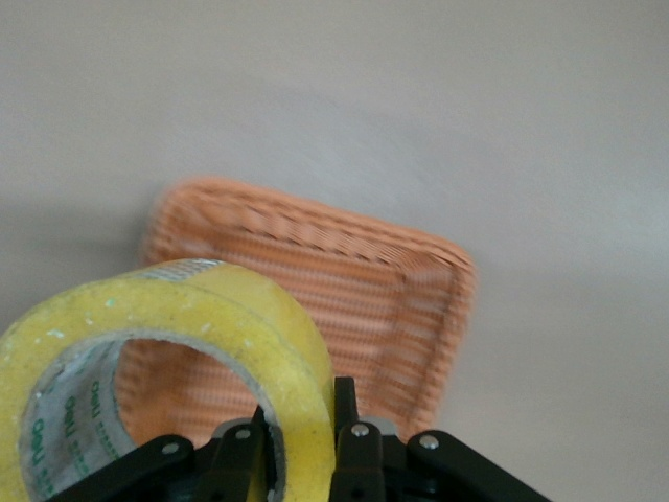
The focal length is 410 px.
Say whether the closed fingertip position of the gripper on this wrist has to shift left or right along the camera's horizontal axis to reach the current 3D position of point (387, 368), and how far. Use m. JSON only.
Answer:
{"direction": "right", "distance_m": 0.055}

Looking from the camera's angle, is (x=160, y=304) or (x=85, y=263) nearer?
(x=160, y=304)

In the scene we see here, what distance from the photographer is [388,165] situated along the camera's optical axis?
34.7 cm

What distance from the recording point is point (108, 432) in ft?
0.485

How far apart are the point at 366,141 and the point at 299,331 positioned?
24.2cm

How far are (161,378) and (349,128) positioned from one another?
249 millimetres

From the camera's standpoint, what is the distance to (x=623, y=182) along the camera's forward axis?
0.401 metres

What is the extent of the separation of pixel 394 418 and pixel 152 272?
27.5 centimetres

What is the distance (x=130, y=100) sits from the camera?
297 millimetres

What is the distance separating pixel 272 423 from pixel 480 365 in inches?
12.73

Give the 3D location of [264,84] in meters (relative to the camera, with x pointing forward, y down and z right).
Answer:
(0.316, -0.132, -0.057)

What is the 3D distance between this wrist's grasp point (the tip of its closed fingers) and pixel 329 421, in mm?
50

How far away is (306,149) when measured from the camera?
1.084 feet

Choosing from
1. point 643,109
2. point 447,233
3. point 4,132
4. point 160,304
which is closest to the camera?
point 160,304

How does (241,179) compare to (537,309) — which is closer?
(241,179)

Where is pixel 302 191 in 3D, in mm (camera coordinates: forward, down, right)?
(335, -50, -29)

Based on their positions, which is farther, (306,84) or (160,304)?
(306,84)

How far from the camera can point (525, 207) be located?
0.381 metres

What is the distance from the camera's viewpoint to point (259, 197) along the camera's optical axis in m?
0.275

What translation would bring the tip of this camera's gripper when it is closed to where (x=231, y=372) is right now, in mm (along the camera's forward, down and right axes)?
(173, 41, -77)

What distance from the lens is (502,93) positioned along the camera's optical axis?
1.180 feet

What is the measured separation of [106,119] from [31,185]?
7.1 centimetres

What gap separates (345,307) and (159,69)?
23.7cm

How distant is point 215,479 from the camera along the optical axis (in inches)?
3.53

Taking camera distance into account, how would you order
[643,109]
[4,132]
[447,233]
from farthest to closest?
[643,109], [447,233], [4,132]

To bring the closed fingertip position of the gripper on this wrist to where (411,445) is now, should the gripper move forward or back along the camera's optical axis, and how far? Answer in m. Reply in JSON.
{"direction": "back", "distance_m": 0.054}

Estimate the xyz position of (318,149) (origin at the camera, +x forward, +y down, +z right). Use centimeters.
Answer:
(33.2, -8.5, -1.5)
